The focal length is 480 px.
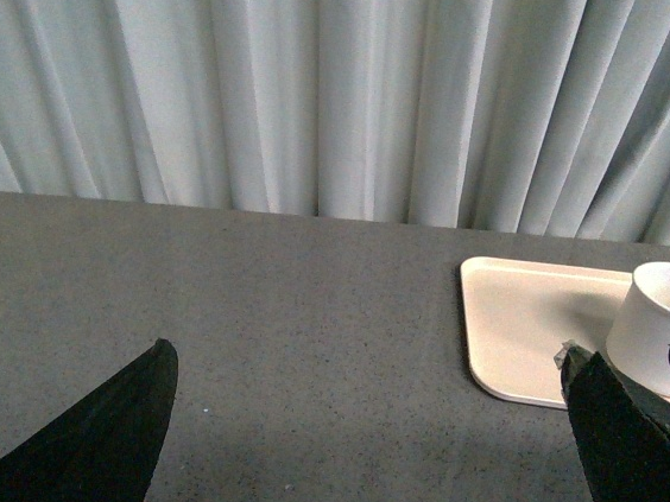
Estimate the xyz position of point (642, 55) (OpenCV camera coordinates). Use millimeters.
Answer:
(330, -211, 518)

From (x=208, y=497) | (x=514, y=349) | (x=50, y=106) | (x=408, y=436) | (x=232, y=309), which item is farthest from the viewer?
(x=50, y=106)

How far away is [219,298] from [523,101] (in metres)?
0.425

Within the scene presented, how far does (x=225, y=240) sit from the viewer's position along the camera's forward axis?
2.090 feet

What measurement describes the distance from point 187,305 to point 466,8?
442mm

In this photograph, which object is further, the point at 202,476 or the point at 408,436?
the point at 408,436

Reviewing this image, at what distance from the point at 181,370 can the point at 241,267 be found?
184 millimetres

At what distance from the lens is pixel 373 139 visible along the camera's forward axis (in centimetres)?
63.8

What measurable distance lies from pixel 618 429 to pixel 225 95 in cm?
61.5

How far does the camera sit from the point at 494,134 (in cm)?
62.7

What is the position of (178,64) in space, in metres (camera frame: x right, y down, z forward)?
(-0.206, -0.245, 0.619)

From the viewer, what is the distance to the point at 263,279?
551 millimetres

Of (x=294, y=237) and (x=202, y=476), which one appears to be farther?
(x=294, y=237)

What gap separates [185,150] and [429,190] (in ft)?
1.161

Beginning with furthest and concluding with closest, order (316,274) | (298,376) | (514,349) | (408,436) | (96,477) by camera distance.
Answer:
(316,274), (514,349), (298,376), (408,436), (96,477)

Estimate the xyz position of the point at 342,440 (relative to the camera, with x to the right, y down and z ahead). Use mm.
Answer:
(6, 143, 354)

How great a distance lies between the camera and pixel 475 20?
525 mm

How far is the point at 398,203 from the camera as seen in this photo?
27.94 inches

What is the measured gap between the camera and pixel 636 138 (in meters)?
0.588

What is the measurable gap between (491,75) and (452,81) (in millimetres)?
53

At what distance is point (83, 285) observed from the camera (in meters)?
0.528

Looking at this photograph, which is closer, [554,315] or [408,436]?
[408,436]

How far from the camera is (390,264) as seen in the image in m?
0.595
